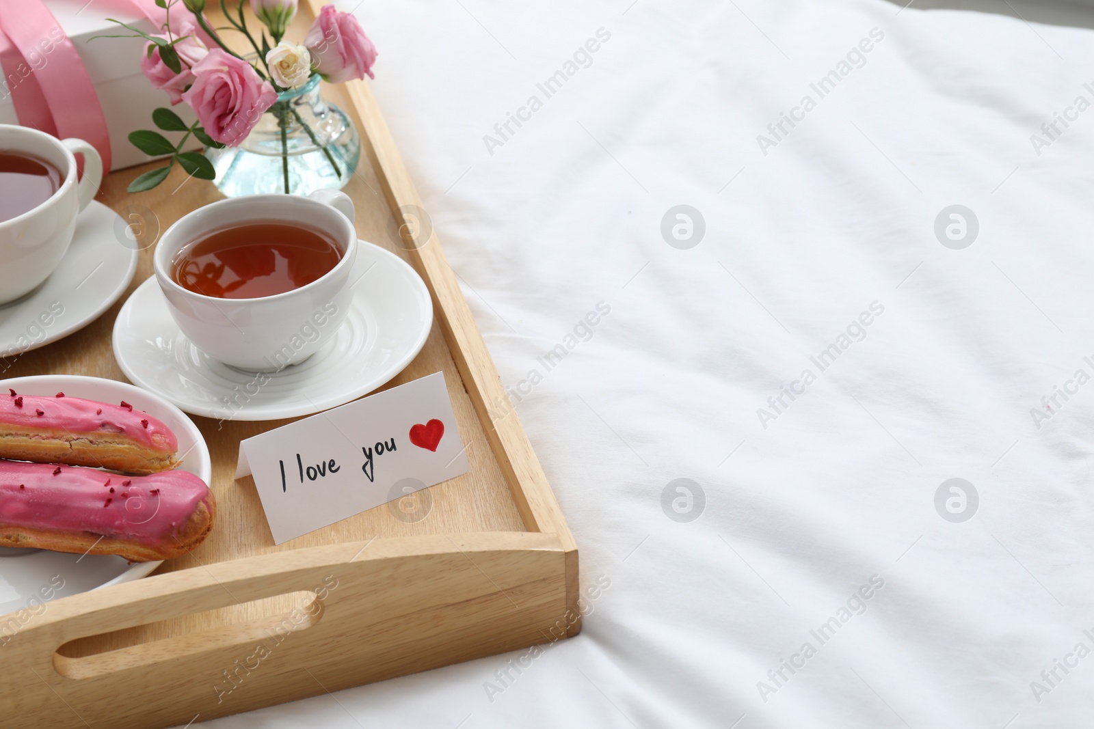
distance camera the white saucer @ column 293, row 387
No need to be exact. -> 0.58 meters
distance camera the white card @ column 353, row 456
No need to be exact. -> 0.56 meters
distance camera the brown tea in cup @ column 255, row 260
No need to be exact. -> 0.58 meters
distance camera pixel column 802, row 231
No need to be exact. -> 0.75 meters
